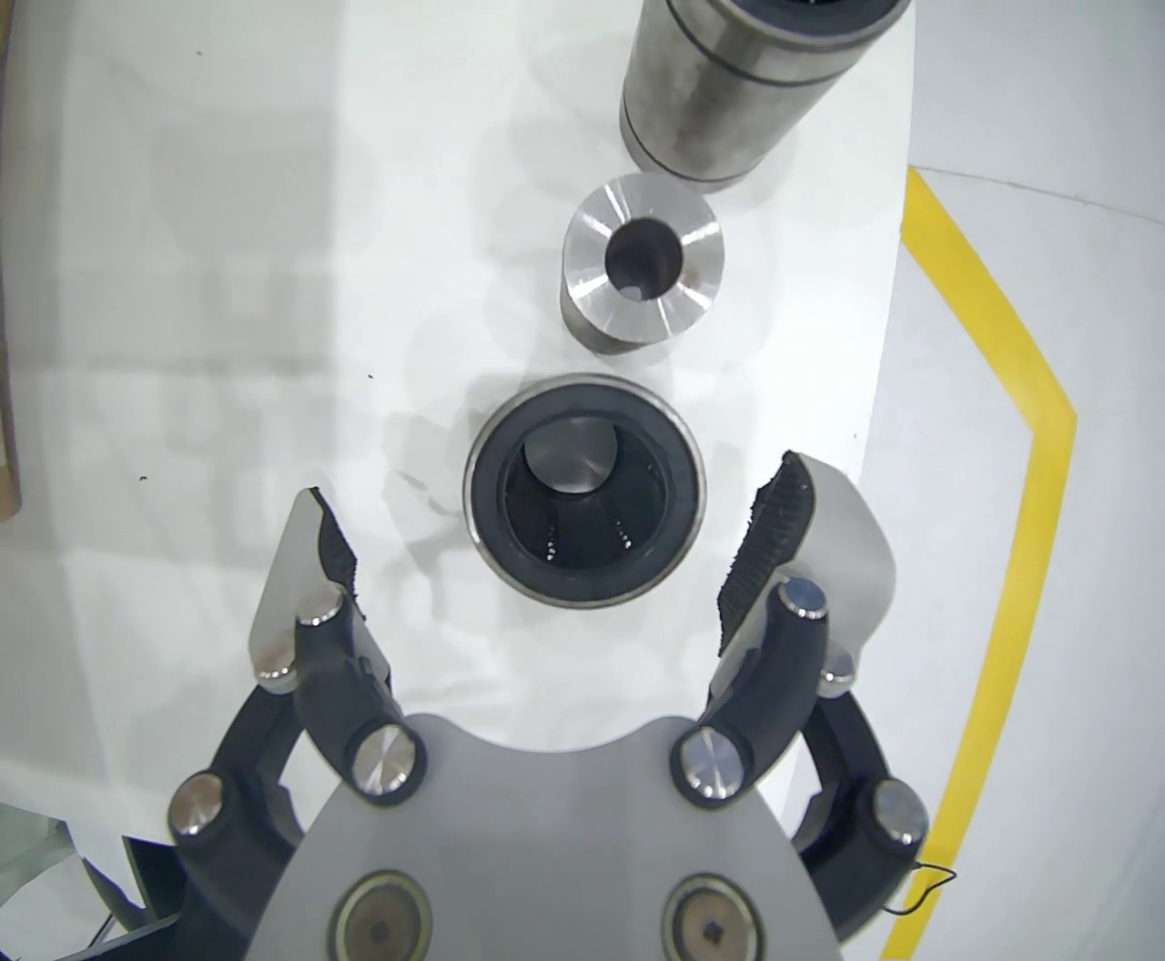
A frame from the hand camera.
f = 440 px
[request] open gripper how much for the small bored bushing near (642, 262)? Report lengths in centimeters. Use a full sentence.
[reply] The small bored bushing near (642, 262) is approximately 3.8 cm in width.
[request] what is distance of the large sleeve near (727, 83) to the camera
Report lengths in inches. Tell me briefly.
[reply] The large sleeve near (727, 83) sits 3.4 in from the camera.
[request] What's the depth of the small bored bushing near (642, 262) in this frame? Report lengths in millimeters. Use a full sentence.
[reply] Looking through the camera, the small bored bushing near (642, 262) is about 109 mm away.
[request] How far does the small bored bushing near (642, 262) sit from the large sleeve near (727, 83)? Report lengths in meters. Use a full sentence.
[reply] The small bored bushing near (642, 262) lies at a distance from the large sleeve near (727, 83) of about 0.040 m.
